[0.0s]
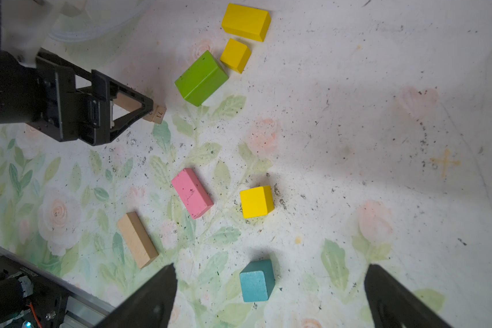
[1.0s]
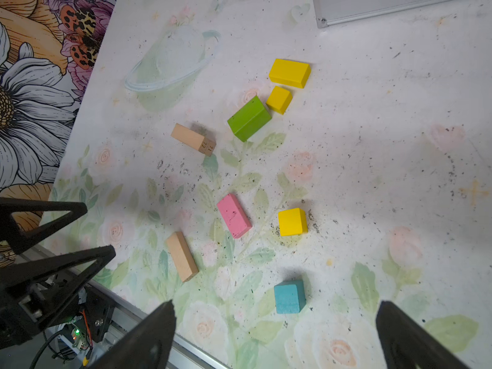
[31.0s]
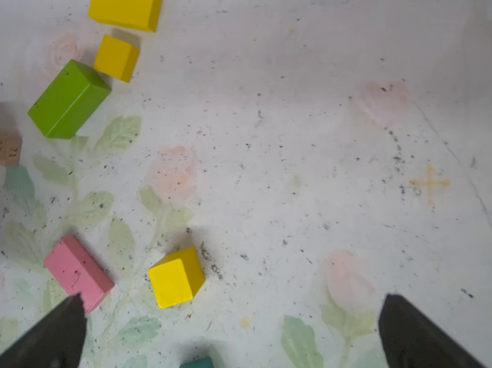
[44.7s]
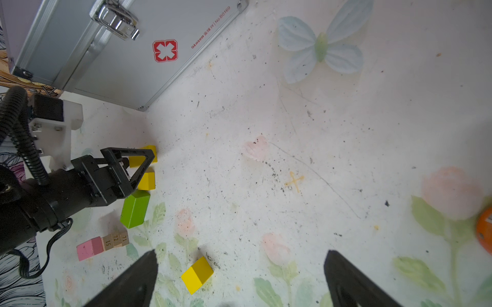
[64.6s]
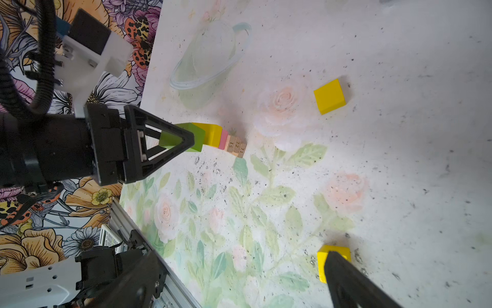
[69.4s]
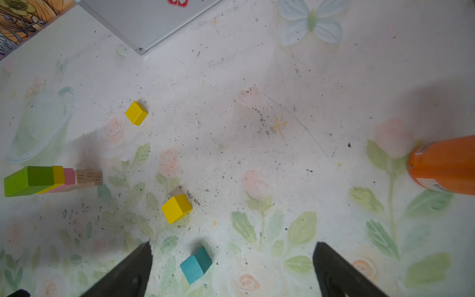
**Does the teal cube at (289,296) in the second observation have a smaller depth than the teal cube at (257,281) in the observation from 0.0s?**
Nope

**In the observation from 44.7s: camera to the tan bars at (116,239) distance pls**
34.6 centimetres

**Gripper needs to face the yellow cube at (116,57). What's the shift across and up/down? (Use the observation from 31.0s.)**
Left: 9.9 centimetres and up: 2.9 centimetres

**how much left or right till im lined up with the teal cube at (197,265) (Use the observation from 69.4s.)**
Left: 5.0 centimetres

